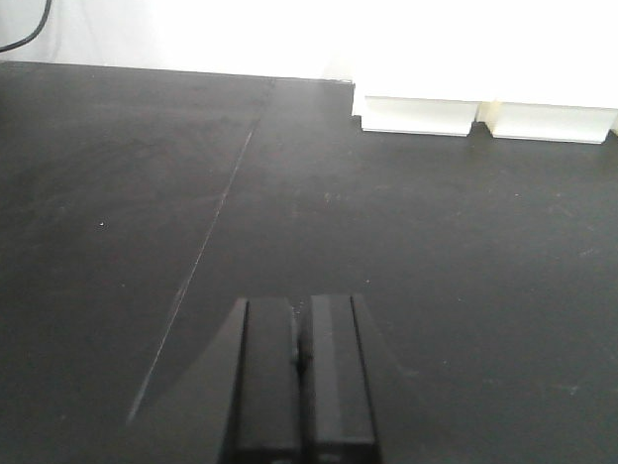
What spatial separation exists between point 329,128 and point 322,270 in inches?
10.73

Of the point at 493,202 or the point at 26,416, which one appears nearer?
the point at 26,416

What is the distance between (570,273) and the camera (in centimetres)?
38.4

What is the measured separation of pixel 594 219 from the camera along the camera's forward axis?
1.467 ft

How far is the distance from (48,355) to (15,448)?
60mm

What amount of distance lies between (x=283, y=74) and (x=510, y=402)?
613 millimetres

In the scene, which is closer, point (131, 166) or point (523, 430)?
point (523, 430)

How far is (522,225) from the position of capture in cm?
43.3

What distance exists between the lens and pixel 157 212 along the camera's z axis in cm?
42.4

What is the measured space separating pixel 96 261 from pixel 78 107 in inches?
13.14

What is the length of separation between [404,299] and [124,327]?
7.41 inches

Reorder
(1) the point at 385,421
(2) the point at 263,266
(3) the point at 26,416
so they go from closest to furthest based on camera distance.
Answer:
(1) the point at 385,421
(3) the point at 26,416
(2) the point at 263,266

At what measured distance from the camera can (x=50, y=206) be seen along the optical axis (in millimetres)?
423

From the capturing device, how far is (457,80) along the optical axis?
0.535 meters

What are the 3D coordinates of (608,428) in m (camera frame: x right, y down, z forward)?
(0.162, 0.106, 0.275)

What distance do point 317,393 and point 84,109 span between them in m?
0.626

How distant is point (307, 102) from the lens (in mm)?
664

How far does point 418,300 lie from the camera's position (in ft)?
1.144

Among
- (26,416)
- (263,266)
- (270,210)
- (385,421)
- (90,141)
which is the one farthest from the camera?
(90,141)

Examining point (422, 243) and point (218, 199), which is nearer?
point (422, 243)

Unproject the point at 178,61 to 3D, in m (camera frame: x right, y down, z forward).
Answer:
(-0.207, -0.270, 0.767)

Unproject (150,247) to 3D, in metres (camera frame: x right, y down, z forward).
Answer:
(-0.124, 0.012, 0.383)

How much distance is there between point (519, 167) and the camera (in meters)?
0.526
